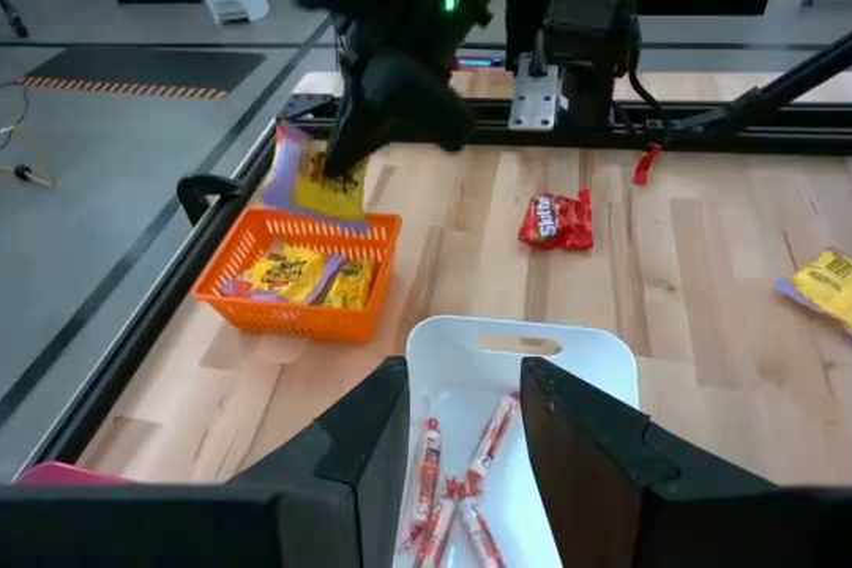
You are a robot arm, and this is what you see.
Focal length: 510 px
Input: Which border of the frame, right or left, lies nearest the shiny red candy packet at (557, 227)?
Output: right
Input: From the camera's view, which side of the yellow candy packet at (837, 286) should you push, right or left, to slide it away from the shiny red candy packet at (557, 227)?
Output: left
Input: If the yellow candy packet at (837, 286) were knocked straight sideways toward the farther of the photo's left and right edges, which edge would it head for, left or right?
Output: left
